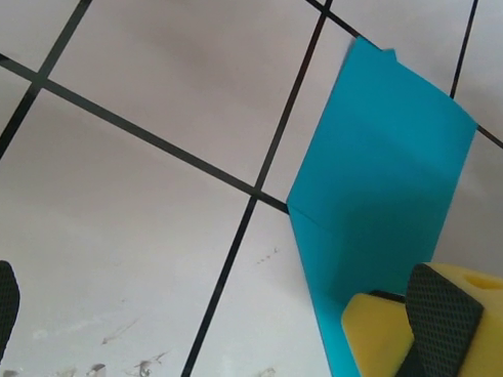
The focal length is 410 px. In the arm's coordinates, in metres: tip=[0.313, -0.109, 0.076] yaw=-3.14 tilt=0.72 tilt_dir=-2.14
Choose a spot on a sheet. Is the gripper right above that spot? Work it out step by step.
Sheet: at (382, 182)
Going straight down, the gripper lands at: (133, 243)
Gap right in the picture: about 0.129 m
Gap up in the picture: about 0.024 m
Picture right, in the arm's axes = (cos(yaw), sin(yaw)) = (cos(-3.14), sin(-3.14)) = (-1.000, -0.002)
Picture up, in the arm's axes = (-sin(yaw), cos(yaw)) = (0.002, -1.000)
Move = gap right * picture right + gap up * picture up = 0.129 * (-1.000, -0.002) + 0.024 * (0.002, -1.000) = (-0.129, -0.024) m
Target = tip + move = (0.313, -0.109) + (-0.129, -0.024) = (0.184, -0.133) m
Length of the move = sqrt((-0.129)^2 + (-0.024)^2) = 0.131 m
Lined up (within 0.02 m)? 0.131 >= 0.02, so no
